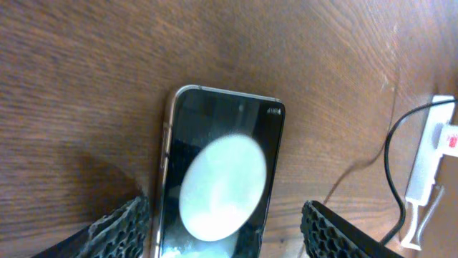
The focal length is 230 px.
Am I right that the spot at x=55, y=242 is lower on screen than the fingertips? yes
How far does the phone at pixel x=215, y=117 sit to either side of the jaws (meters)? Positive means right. -0.005
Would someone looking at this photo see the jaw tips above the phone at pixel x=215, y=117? no
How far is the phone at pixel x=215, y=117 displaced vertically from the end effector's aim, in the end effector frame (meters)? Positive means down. -0.030
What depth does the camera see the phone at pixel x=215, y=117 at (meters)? 0.106
